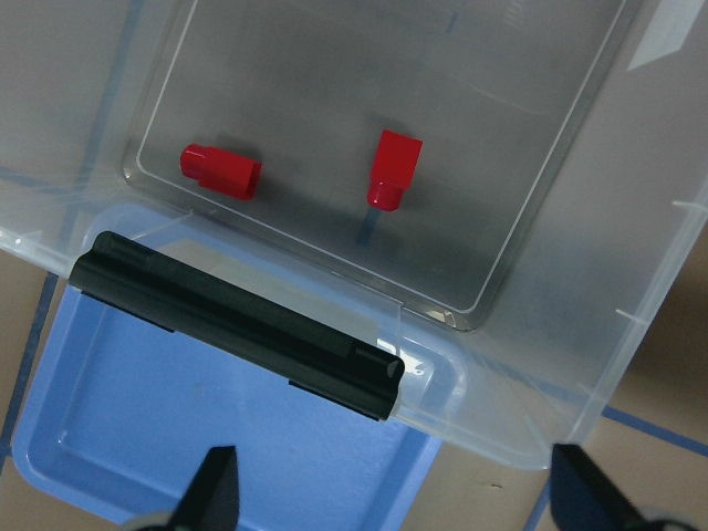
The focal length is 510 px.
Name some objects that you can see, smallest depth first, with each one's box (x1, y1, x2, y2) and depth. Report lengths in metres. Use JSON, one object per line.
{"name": "red plastic block", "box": [367, 129, 423, 211], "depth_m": 0.382}
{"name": "red plastic block", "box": [180, 144, 261, 200], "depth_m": 0.393}
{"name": "clear plastic bin", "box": [0, 0, 708, 468], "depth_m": 0.423}
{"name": "blue plastic tray", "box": [13, 288, 439, 531], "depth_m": 0.460}

